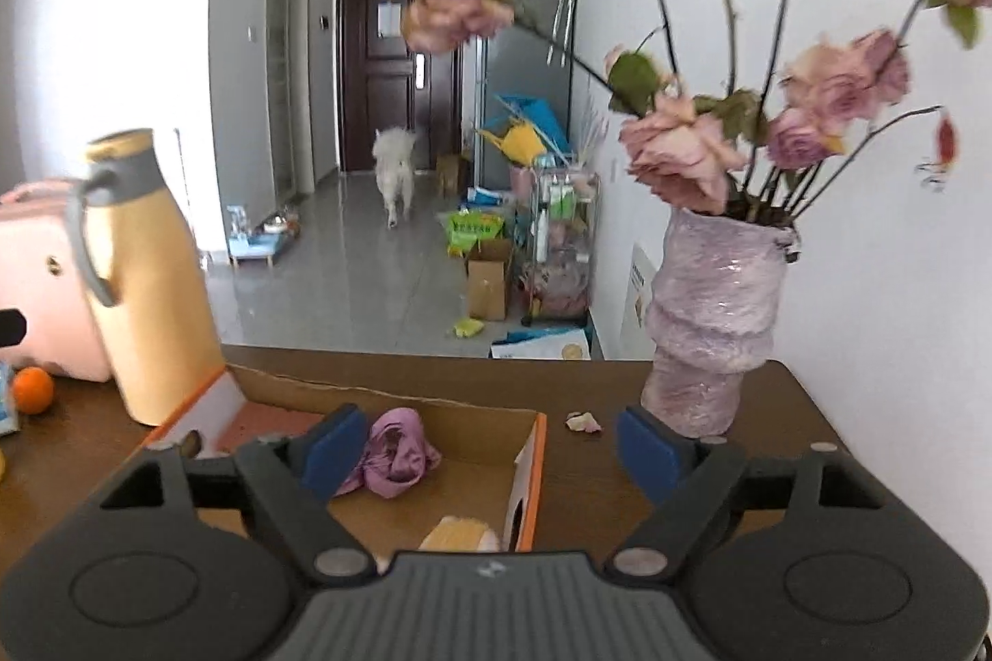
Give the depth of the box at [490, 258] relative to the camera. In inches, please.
about 87.7 in
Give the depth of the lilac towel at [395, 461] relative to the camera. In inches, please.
about 15.8 in
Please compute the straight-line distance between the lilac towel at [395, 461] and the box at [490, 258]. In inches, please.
about 72.9 in
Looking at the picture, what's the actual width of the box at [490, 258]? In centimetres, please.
about 18.1 cm
